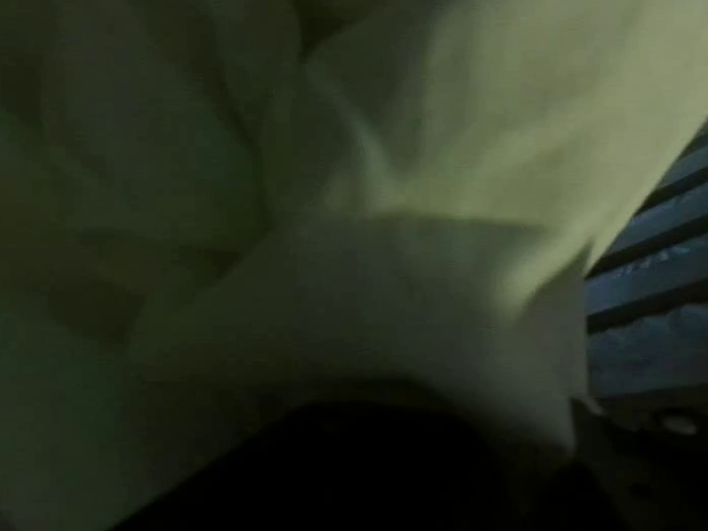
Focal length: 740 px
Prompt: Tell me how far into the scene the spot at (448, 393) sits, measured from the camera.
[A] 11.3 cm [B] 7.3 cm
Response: A

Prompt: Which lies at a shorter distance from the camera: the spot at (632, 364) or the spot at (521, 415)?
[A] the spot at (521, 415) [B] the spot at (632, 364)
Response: A

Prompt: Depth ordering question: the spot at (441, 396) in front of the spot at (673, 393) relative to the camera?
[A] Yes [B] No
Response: A

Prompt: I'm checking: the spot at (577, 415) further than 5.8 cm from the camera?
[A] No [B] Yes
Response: B

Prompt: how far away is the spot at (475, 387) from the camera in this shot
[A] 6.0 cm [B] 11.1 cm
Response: B

